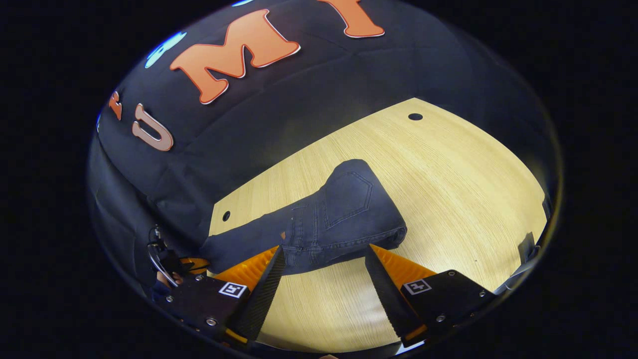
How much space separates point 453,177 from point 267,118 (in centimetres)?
55.9

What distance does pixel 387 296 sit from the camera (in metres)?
0.07

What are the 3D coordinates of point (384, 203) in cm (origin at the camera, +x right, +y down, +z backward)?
(11.1, 4.0, -26.1)

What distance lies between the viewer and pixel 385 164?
1.262 feet

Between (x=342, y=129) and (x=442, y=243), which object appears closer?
(x=442, y=243)

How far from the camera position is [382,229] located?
0.23 m

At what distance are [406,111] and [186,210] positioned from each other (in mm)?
1154

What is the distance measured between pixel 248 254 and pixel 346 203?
1.074ft

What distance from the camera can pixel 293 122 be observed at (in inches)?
19.73

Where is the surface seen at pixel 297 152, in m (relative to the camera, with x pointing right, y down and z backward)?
(-0.090, -0.136, -0.610)

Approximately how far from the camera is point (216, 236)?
50.4 cm

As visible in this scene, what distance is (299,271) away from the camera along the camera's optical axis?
11.64 inches

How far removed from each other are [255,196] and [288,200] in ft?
0.58

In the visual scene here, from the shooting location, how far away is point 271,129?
501 millimetres

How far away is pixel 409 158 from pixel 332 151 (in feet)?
0.80

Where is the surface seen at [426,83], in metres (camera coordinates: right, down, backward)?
(0.454, -0.486, -0.437)

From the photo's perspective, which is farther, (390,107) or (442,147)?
(390,107)

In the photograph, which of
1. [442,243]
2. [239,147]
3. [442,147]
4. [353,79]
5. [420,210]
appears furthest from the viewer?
[239,147]

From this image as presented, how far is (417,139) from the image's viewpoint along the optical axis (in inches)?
14.98

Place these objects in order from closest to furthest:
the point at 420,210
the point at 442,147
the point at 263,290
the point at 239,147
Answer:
the point at 263,290 < the point at 420,210 < the point at 442,147 < the point at 239,147

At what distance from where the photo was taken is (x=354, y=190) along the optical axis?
29.5 cm

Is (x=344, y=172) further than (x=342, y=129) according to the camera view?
No

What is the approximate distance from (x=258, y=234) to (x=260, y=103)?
44.8 cm
